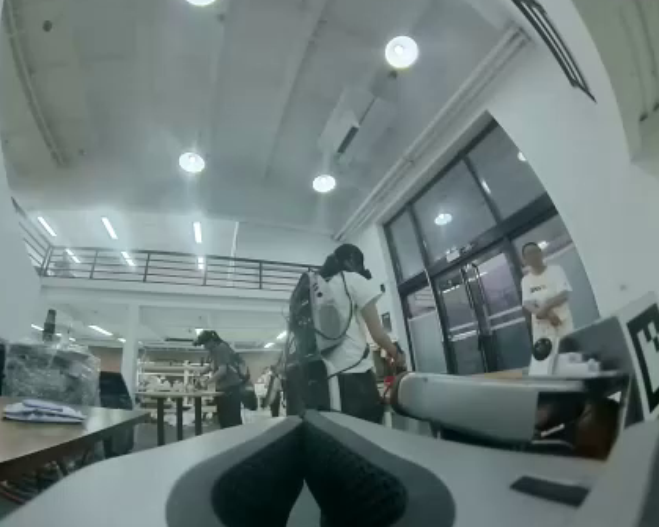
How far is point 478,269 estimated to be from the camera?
4.012m

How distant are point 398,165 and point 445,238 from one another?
69.49 inches

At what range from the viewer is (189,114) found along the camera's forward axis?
395.4 cm

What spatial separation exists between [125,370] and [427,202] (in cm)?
706.4

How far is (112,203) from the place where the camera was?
4646mm

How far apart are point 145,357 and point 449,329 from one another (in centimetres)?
638.8

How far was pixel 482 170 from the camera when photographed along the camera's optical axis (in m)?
4.013

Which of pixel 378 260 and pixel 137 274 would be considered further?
pixel 378 260

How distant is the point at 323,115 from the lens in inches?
184.01

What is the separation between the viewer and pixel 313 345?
98.9 cm

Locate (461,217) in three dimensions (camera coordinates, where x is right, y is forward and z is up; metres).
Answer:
(2.545, 4.398, 0.921)

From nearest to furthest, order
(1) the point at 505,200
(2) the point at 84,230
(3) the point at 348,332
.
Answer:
(3) the point at 348,332 < (1) the point at 505,200 < (2) the point at 84,230

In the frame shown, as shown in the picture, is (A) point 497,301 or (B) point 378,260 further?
(B) point 378,260

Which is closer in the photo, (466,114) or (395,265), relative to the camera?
(466,114)

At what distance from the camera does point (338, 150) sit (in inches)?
170.02

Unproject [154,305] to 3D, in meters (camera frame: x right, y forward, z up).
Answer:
(-3.520, 3.986, -0.777)

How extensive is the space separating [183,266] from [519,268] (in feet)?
21.676

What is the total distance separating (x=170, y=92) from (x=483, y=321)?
7.066m

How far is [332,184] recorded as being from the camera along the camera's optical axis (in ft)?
17.617

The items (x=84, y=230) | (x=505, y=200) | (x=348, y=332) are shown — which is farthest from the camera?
(x=84, y=230)

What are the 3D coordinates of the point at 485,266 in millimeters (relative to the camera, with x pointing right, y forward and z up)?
(2753, 3910, 9)

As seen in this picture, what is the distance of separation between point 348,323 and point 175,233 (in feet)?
22.071

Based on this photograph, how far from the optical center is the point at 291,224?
271.15 inches
